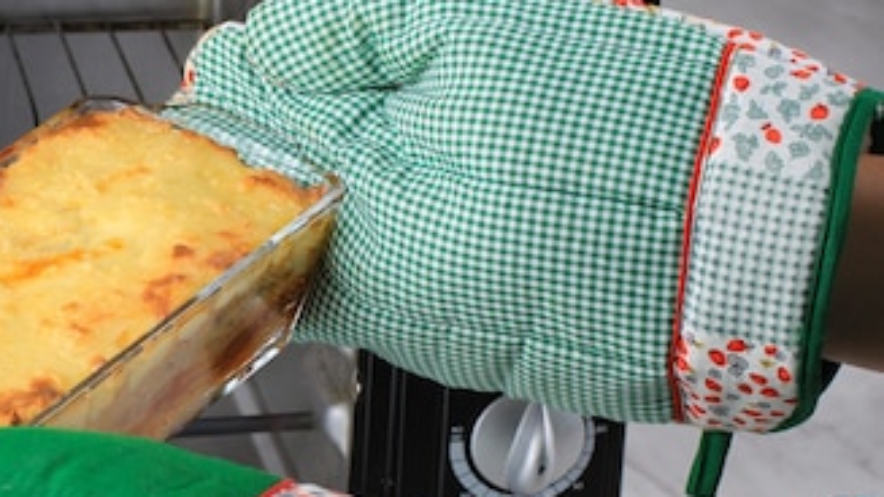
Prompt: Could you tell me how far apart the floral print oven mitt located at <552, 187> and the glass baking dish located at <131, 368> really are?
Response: 15.7 cm.

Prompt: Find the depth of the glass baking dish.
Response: 118.4 cm.

